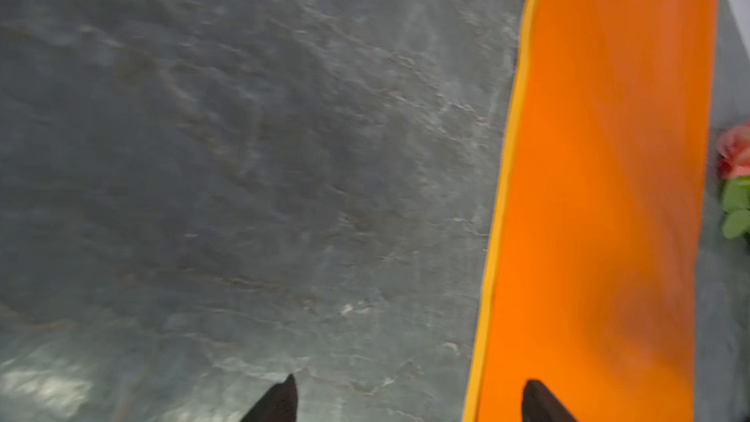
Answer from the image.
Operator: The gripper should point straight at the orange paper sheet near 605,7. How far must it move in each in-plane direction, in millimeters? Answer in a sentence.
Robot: Aligning the claw with the orange paper sheet in the gripper's own frame takes 169 mm to the right and 108 mm up.
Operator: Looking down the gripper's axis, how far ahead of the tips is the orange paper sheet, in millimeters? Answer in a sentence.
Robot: Depth-wise, along the approach, the orange paper sheet lies in front of the fingers by 241 mm.
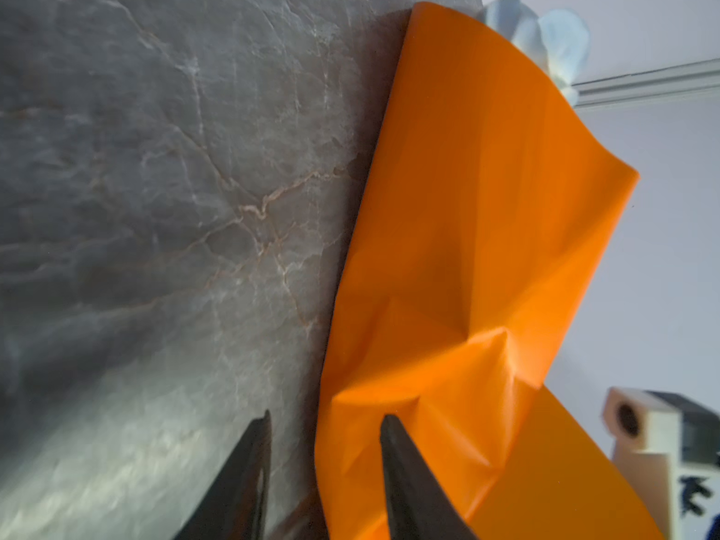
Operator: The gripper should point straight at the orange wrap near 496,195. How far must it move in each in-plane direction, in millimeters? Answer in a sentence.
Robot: Aligning the claw with the orange wrap near 496,195 in the gripper's own frame takes 74 mm to the right and 52 mm up.
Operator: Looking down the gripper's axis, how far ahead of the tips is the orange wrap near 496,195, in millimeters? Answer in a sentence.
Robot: Depth-wise, along the approach, the orange wrap near 496,195 lies in front of the fingers by 63 mm.
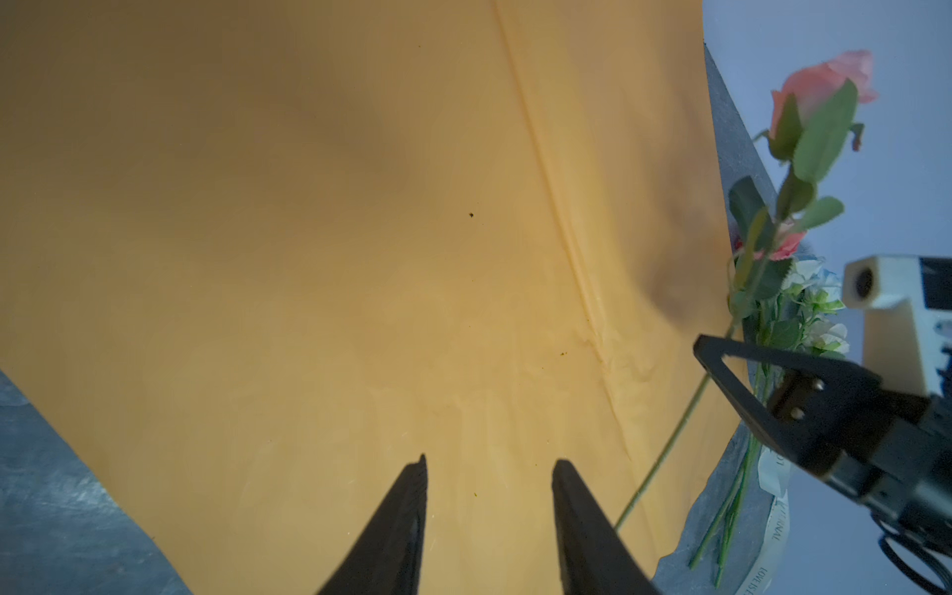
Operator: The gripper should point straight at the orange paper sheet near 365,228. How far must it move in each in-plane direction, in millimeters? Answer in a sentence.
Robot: Aligning the claw with the orange paper sheet in the gripper's own frame takes 62 mm to the left and 34 mm up.
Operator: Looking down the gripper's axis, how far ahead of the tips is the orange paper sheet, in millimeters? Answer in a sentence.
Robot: Depth-wise, along the approach, the orange paper sheet lies in front of the fingers by 120 mm.
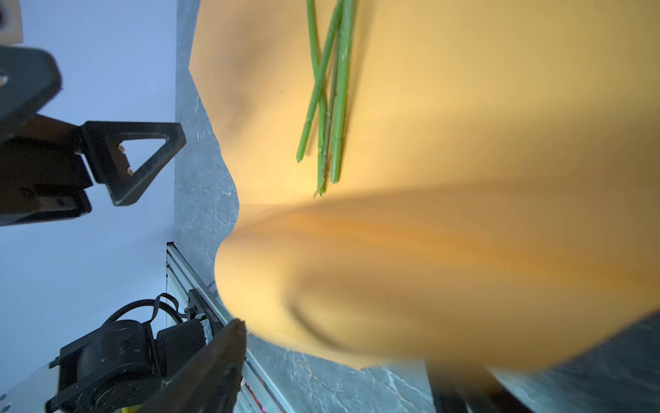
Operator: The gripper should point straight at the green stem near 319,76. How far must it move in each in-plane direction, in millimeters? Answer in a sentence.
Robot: Aligning the claw with the green stem near 319,76 in the gripper's own frame takes 7 mm to the left and 86 mm up.
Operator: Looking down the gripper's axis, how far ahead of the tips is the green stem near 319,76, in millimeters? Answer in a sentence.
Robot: Depth-wise, along the approach, the green stem near 319,76 lies in front of the fingers by 130 mm.
